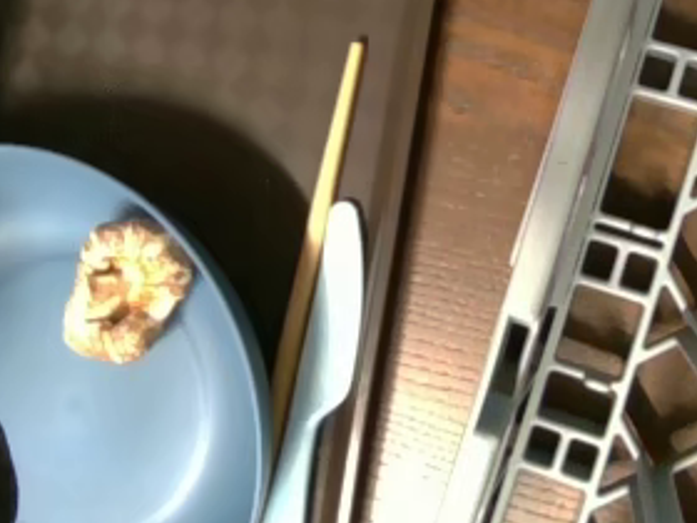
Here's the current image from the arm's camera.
- the point at 382,242 z distance from camera: 0.302 m.
- estimated depth of the point at 185,481: 0.333 m.
- the point at 446,369 range from camera: 0.304 m.
- the point at 38,247 distance from viewpoint: 0.341 m.
